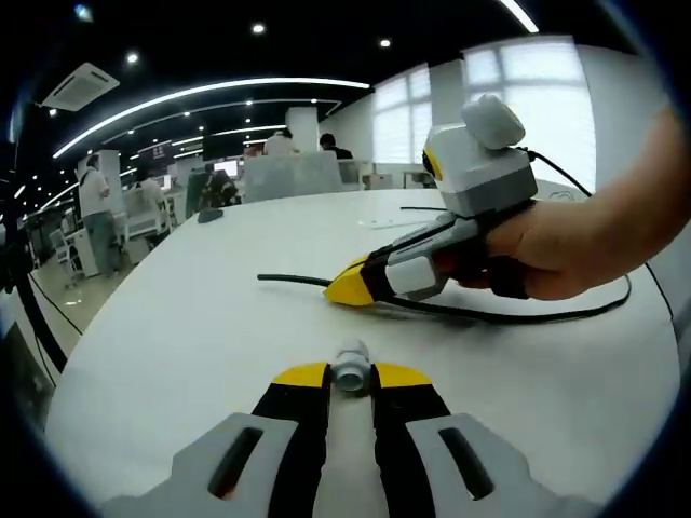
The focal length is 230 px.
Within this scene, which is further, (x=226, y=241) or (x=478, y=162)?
(x=226, y=241)

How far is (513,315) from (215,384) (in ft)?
0.76

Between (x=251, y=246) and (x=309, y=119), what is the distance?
20.550ft

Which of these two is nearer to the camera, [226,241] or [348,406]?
[348,406]

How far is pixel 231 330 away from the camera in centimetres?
16.1

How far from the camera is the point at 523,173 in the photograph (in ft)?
0.33

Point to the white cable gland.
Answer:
(351, 366)

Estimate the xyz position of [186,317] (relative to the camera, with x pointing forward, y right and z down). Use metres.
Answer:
(0.171, -0.155, 0.054)

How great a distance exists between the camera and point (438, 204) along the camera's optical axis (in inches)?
28.28

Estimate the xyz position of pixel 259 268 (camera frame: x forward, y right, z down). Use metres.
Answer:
(0.274, -0.114, 0.009)

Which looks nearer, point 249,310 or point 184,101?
point 249,310

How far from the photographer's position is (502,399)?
9.2 cm

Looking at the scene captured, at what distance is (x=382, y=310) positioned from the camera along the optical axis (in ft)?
0.62

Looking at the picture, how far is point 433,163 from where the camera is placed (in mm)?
133

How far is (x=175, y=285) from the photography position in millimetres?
229

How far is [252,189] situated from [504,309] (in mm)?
1027

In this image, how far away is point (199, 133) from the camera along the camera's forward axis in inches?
170.95

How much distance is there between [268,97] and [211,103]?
53.71 inches
